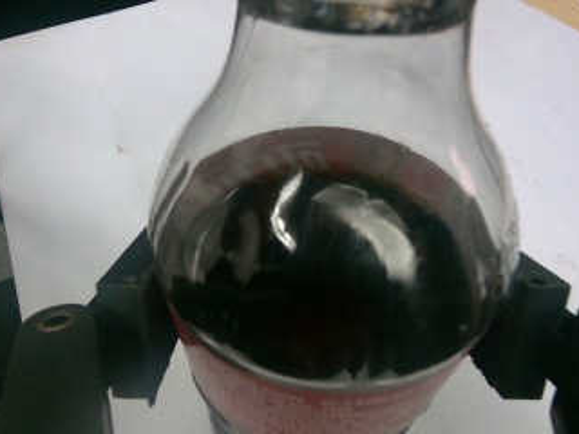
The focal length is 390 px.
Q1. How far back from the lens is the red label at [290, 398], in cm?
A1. 6.7 cm

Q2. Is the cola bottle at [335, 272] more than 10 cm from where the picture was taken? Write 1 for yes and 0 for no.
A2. 0

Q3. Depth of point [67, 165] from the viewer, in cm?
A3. 26.9 cm

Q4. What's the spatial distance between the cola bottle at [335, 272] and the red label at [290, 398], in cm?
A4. 2.4 cm

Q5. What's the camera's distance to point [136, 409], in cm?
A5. 18.0 cm

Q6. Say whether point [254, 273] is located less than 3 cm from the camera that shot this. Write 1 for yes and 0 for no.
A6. 0

